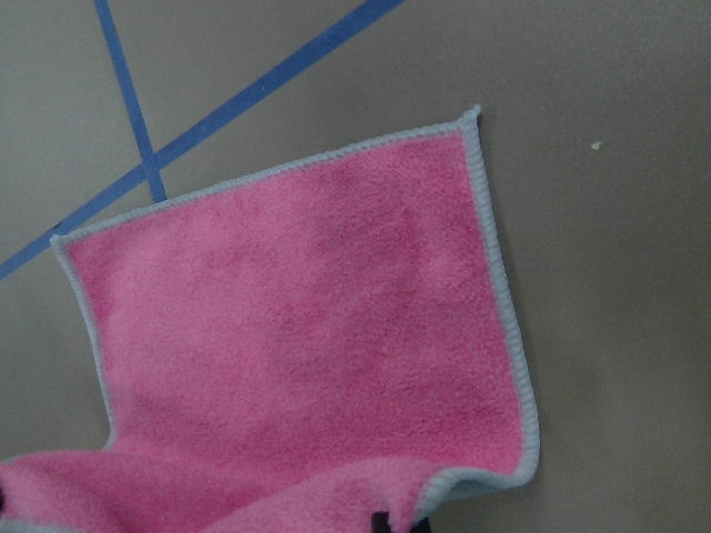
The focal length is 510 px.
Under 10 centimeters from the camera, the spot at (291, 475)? no
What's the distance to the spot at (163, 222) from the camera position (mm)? 277 millimeters
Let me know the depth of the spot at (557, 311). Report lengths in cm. 18.8 centimeters
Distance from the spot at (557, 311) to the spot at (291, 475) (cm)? 14.4 centimeters
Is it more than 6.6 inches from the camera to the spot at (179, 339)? yes
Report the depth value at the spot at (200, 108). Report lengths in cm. 26.7 centimeters
